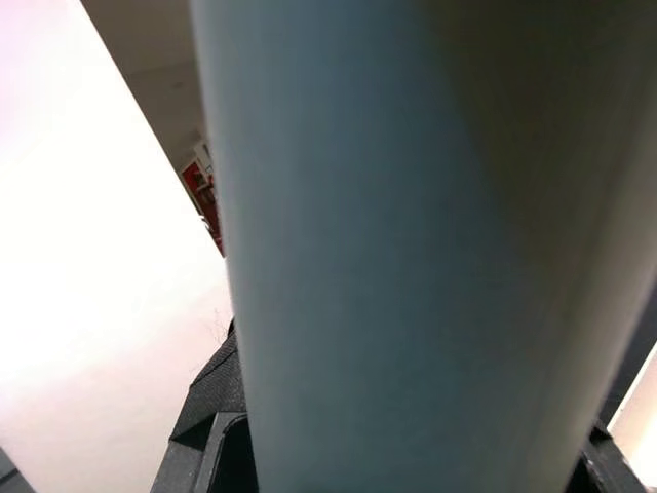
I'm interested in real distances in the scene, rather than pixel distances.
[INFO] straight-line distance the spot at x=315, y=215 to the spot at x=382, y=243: 1 cm.
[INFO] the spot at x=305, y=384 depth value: 6 cm.
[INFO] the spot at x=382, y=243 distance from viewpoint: 5 cm.
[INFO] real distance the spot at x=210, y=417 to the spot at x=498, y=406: 5 cm.
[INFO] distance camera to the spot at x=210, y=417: 7 cm.
